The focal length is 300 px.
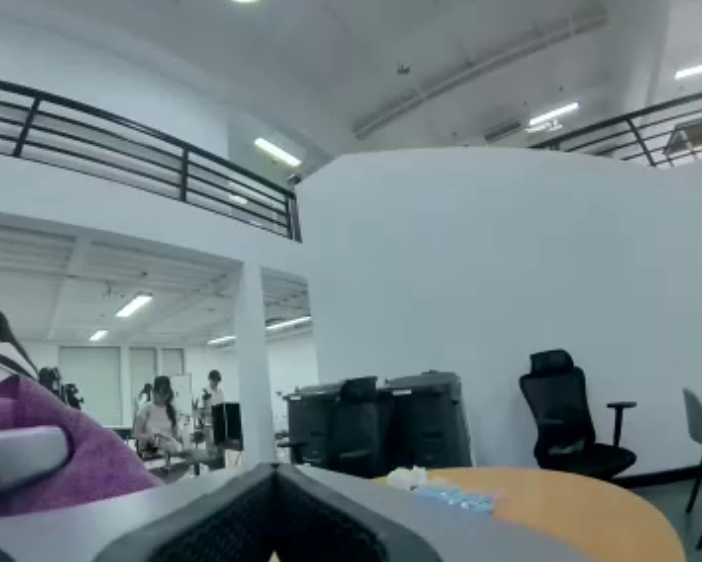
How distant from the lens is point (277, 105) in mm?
4361

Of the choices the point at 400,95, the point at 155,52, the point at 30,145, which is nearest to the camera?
the point at 30,145

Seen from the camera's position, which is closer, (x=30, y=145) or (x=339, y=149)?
(x=30, y=145)

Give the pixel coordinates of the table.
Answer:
(584, 521)

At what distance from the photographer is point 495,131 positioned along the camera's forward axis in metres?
6.394

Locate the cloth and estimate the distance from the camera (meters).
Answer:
(101, 468), 0.102 meters

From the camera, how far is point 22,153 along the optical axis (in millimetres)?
1341

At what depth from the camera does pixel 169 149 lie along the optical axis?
100.62 inches

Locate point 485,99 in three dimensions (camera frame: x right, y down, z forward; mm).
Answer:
(2810, -3629, 5643)

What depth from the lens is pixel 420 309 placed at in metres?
2.705

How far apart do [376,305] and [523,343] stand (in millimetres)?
1324

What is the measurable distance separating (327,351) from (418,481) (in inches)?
92.90

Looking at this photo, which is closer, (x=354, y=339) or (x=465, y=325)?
(x=465, y=325)

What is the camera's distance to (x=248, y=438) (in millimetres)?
2329

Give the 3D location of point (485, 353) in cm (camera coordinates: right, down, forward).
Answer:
(110.0, 55.5, 235.4)

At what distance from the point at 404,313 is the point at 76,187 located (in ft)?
9.580

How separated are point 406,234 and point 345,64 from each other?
12.569ft

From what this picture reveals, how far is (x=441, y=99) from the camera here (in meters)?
5.598

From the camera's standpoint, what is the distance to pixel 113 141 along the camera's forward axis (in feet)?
6.742
